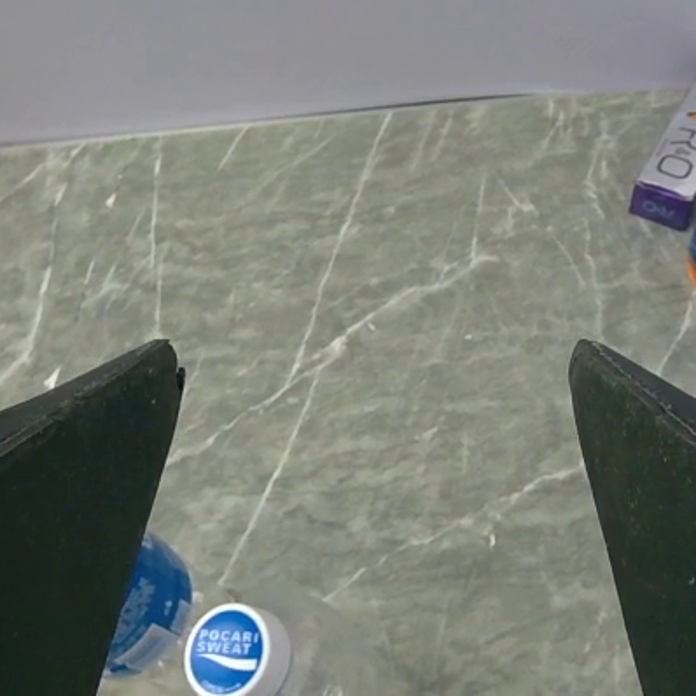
Which half of the photo, left or right, would you crop off to get rid of the bottle @ (x=226, y=635)?
Answer:
Left.
Would swinging the camera left bring the bottle @ (x=226, y=635) closer to the middle of the image?
Answer:
Yes.
